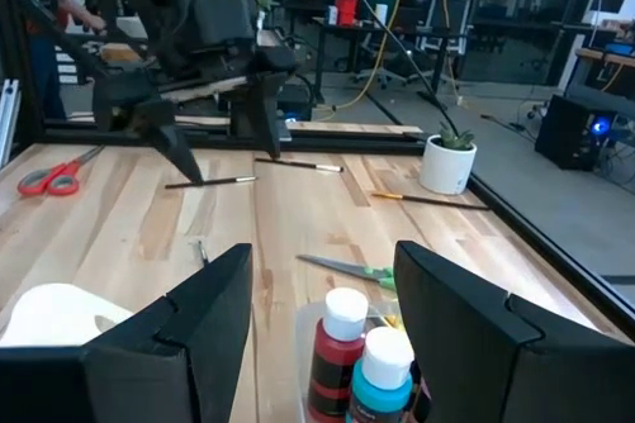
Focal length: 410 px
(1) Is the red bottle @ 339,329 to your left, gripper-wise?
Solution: no
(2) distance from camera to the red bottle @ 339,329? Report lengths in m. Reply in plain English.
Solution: About 0.247 metres.
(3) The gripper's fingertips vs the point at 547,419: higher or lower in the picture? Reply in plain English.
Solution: The gripper's fingertips are higher in the picture.
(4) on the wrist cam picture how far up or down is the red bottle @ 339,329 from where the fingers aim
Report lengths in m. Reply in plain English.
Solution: 0.107 metres down in the tool frame.
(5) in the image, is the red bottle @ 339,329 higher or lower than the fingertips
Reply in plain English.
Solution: The red bottle @ 339,329 is lower in the image.
